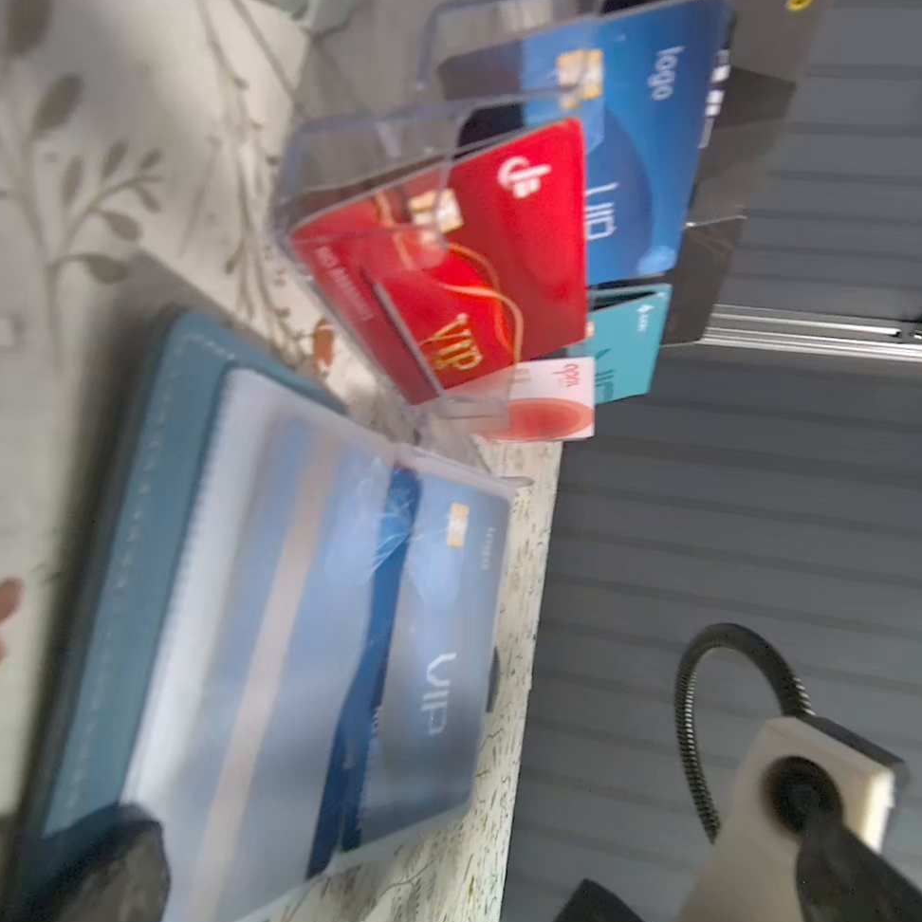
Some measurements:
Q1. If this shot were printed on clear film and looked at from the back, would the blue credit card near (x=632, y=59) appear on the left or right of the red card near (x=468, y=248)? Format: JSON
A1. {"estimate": "left"}

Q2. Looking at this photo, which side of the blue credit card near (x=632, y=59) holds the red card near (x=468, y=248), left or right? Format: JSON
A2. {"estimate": "left"}

